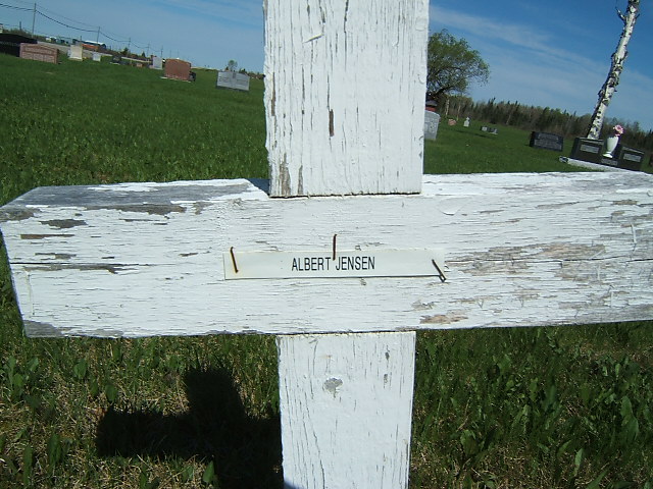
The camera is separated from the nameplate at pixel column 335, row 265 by 44.3 cm.
